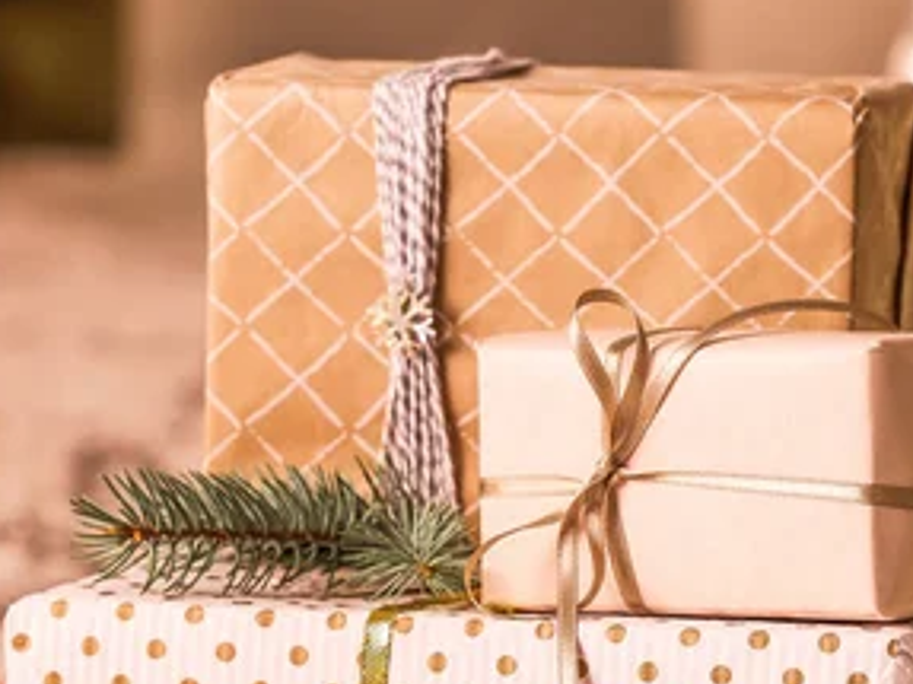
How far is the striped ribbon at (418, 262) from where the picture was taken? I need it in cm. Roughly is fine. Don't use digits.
One hundred twenty-one centimetres

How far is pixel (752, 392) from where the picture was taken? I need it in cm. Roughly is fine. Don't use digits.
One hundred nine centimetres

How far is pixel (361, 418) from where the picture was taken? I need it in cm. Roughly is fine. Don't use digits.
One hundred twenty-three centimetres

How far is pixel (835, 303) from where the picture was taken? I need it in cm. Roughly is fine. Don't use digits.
One hundred fifteen centimetres

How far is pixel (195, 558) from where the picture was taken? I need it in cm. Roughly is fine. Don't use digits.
One hundred fifteen centimetres

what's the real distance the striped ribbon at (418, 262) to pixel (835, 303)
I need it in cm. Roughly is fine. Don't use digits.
Thirteen centimetres

